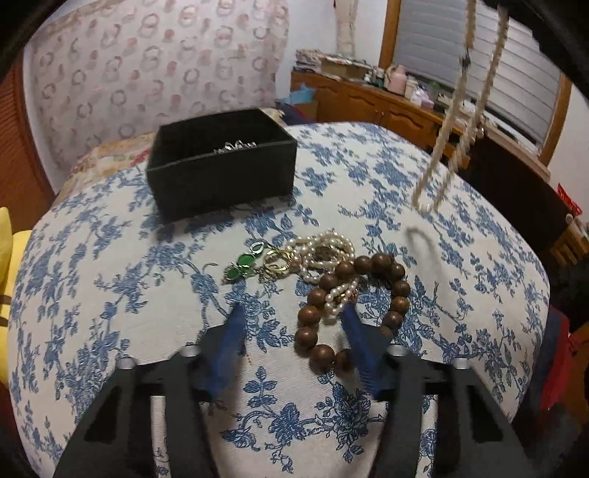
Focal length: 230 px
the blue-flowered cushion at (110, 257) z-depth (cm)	15.1
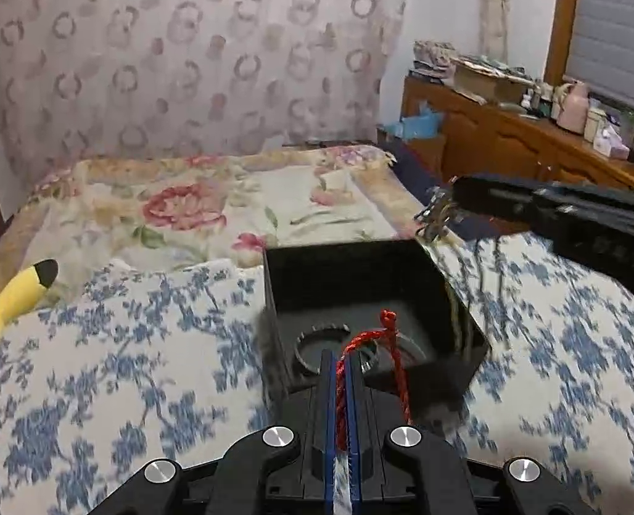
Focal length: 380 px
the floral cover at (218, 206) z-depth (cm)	105.3
